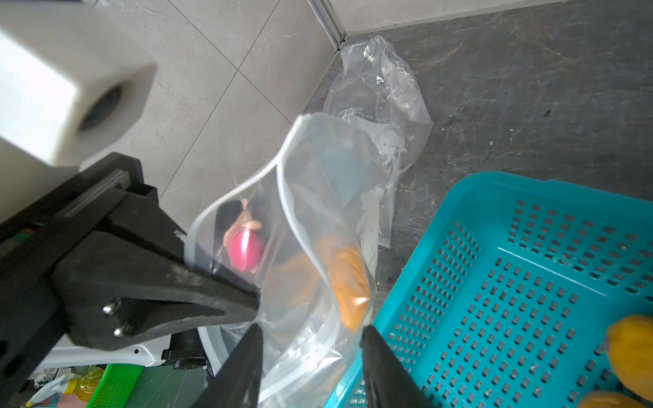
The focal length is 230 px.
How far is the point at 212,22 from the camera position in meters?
0.524

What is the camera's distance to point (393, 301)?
0.227 meters

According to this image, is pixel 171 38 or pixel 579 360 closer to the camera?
pixel 579 360

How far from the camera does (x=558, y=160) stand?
268 mm

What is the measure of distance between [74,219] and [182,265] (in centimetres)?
4.5

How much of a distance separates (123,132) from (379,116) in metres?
0.423

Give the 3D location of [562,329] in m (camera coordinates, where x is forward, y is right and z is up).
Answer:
(0.220, 0.239, -0.113)

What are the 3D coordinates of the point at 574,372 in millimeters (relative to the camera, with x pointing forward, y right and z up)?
(208, 236, -142)

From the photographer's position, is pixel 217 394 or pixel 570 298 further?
pixel 570 298

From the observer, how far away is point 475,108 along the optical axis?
0.350 m

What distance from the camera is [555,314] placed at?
22.6 cm

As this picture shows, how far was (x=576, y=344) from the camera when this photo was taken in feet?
0.697

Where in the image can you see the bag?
(317, 219)

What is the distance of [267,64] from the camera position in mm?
626

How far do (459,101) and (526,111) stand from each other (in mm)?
90

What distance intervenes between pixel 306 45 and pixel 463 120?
513 mm

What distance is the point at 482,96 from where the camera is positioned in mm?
350

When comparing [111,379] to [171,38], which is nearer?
[171,38]
